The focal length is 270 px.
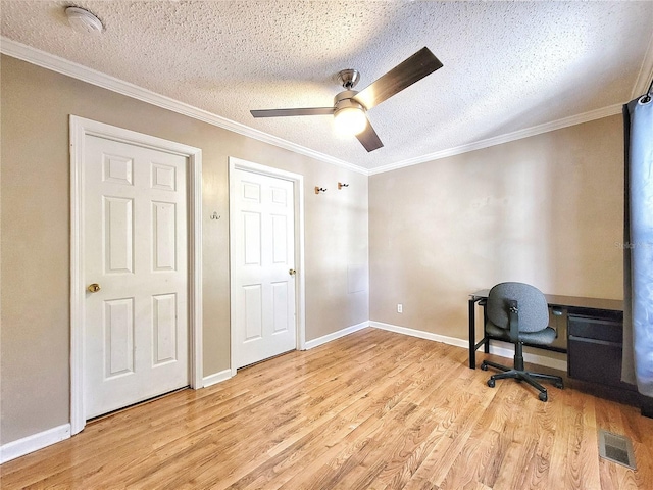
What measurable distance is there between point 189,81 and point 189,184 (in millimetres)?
829

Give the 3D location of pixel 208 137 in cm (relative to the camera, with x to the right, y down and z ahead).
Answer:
(-111, -101, 256)

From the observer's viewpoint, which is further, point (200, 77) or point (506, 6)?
point (200, 77)

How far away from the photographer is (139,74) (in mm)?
1955

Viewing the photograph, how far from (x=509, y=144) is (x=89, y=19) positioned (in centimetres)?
369

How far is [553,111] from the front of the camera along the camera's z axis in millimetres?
2543

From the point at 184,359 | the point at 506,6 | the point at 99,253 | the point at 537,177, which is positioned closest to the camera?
the point at 506,6

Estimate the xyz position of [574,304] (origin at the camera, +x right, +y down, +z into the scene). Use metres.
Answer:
(2.15, 0.52, 2.35)

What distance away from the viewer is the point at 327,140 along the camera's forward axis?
3141mm

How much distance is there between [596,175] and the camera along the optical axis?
2572 mm

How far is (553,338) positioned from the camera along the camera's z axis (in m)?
2.31

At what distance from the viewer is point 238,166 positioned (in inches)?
110

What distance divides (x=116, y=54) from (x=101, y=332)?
1.93 metres

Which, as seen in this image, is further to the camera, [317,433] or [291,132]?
[291,132]

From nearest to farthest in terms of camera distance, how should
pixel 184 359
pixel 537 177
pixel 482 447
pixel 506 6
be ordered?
1. pixel 506 6
2. pixel 482 447
3. pixel 184 359
4. pixel 537 177

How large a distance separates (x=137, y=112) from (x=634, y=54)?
352cm

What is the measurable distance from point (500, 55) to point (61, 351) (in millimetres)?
3493

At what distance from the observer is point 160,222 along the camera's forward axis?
2316 mm

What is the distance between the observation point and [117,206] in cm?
210

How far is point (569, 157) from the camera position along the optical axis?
2.71 metres

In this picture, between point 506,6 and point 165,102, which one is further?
point 165,102

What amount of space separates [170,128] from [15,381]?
2029mm

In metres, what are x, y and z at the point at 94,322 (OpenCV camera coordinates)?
(-1.71, 0.57, 2.00)
